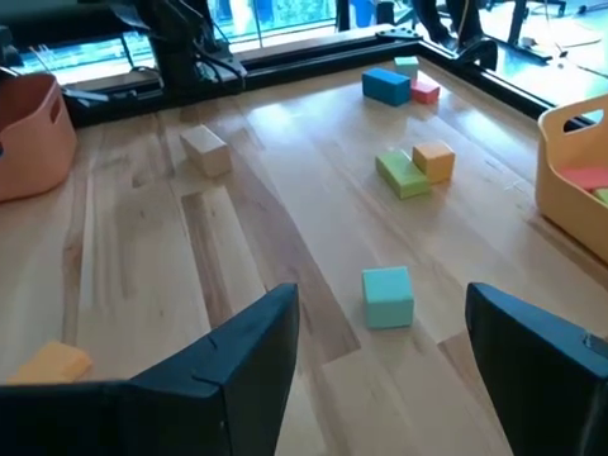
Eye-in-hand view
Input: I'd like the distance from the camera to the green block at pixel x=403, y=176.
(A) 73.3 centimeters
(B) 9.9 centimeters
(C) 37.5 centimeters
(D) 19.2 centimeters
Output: (C) 37.5 centimeters
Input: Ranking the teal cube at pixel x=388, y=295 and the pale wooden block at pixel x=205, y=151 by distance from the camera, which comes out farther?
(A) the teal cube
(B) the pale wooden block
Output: (B) the pale wooden block
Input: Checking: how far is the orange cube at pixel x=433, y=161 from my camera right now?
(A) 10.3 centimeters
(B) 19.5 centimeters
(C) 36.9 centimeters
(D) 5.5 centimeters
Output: (C) 36.9 centimeters
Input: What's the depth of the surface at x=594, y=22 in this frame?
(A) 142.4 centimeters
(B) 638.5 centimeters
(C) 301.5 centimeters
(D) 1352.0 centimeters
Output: (C) 301.5 centimeters
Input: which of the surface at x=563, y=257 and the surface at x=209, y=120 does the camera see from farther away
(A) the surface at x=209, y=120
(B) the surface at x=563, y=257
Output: (A) the surface at x=209, y=120
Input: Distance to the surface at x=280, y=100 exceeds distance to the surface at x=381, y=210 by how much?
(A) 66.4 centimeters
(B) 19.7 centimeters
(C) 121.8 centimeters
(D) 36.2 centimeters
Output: (B) 19.7 centimeters
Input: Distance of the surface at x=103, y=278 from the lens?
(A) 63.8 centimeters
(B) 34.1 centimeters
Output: (B) 34.1 centimeters
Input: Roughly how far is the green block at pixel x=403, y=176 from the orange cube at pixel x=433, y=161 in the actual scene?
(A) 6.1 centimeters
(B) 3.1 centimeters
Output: (B) 3.1 centimeters
